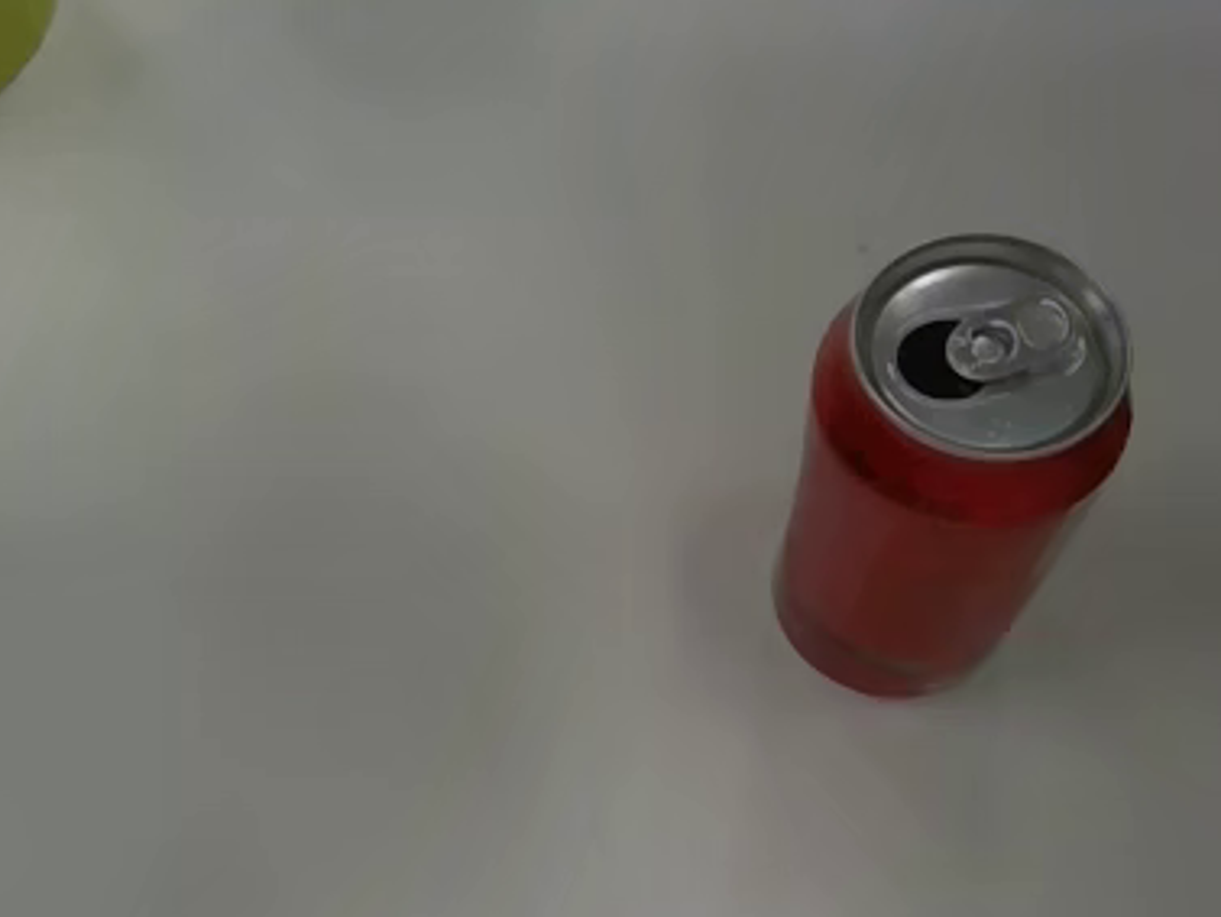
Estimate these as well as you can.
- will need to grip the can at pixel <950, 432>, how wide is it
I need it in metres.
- About 0.063 m.
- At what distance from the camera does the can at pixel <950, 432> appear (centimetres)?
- The depth is 25.1 cm.
